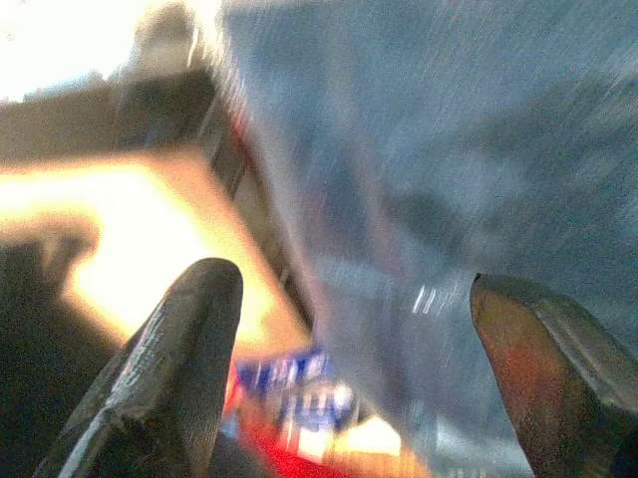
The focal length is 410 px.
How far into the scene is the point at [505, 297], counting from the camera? ~8.4 cm
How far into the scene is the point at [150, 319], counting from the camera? ~7.0 cm
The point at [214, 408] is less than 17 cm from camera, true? yep
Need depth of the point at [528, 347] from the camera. ~7.5 cm
